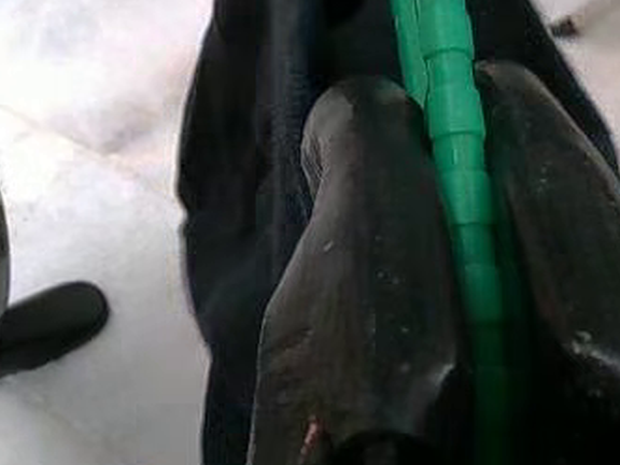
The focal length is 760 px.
> Which object lies further away from the lens, point (611,27) or point (77,404)?
point (611,27)
> Please determine whether point (8,430) is closer to the camera than point (94,43). Yes or no?
Yes.
> In terms of distance from the camera, does point (129,83) exceed point (70,370)? Yes or no?
Yes.
> I want to know how far point (566,137) is from the camera. Report lengths in metres. Leave out the unit.
0.072
